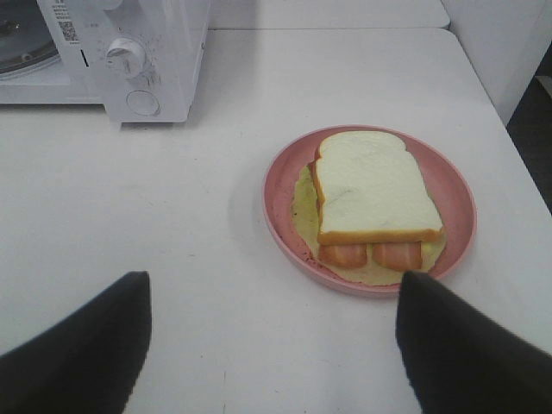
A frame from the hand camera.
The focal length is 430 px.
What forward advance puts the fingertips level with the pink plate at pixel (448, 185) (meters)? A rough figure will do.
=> 0.32
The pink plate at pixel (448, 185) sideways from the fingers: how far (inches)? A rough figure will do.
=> right: 7
